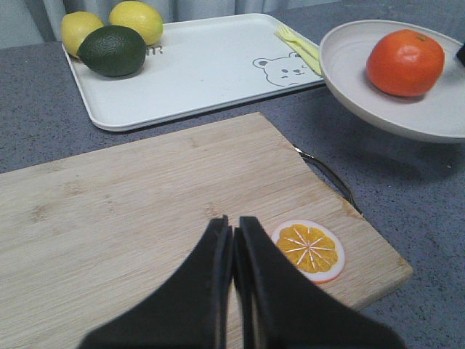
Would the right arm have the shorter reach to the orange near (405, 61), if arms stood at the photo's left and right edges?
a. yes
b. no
a. yes
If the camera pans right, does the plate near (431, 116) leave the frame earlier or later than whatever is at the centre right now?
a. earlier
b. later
b. later
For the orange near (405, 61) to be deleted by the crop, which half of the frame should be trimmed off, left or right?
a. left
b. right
b. right
